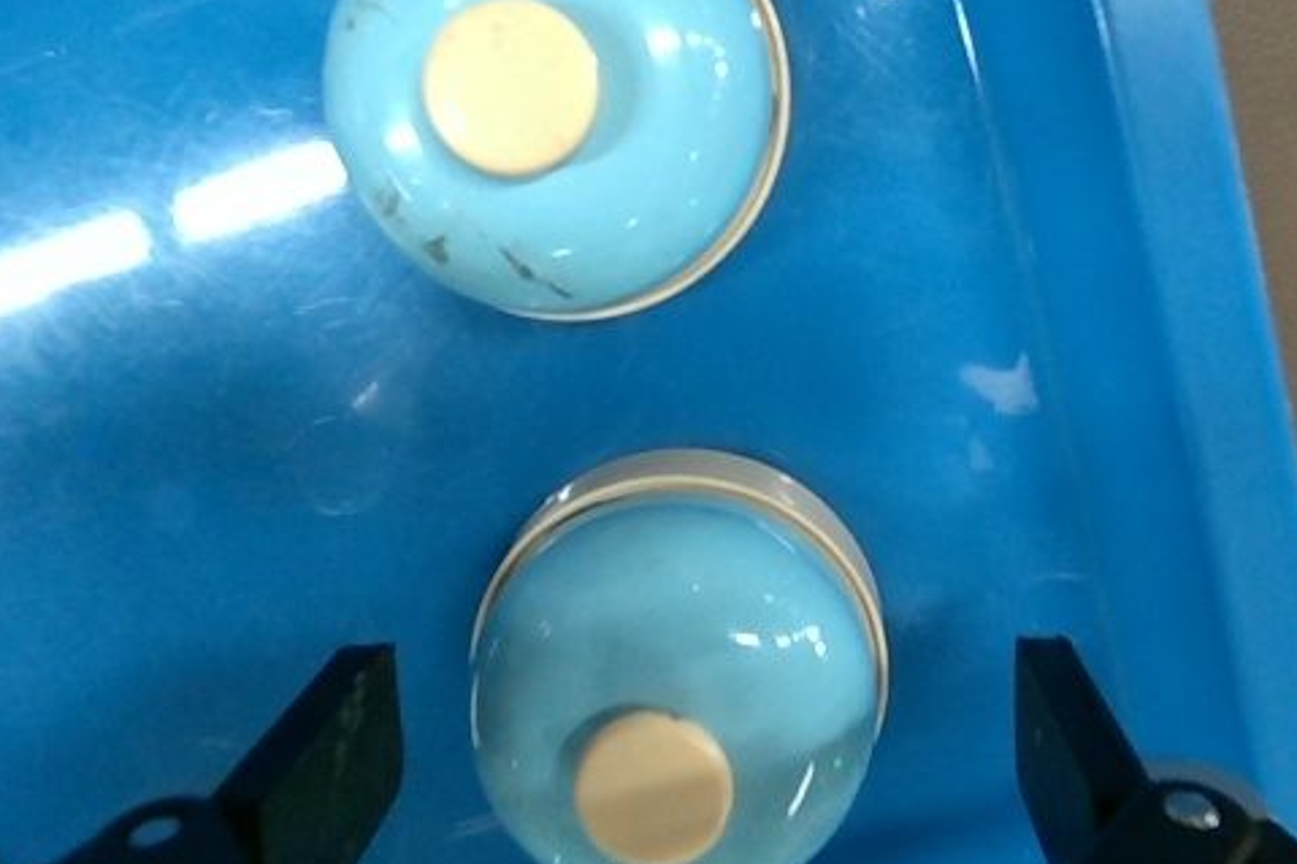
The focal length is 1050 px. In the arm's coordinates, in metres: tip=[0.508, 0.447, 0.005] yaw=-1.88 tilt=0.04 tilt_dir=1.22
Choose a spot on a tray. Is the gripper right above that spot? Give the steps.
Tray: at (217, 450)
Spot straight below the gripper: (706, 659)
Gap right in the image ≈ -0.078 m
Gap up in the image ≈ 0.032 m
Image right, in the arm's axes = (cos(yaw), sin(yaw)) = (cos(-1.88), sin(-1.88)) = (-0.304, -0.953)
Image up, in the arm's axes = (-sin(yaw), cos(yaw)) = (0.953, -0.304)
Move = gap right · image right + gap up · image up = -0.078 · (-0.304, -0.953) + 0.032 · (0.953, -0.304) = (0.054, 0.065) m
Target = tip + move = (0.508, 0.447) + (0.054, 0.065) = (0.562, 0.512) m
Distance to move = √(0.054² + 0.065²) = 0.085 m
Lined up (within 0.02 m)? 0.085 ≥ 0.02, so no
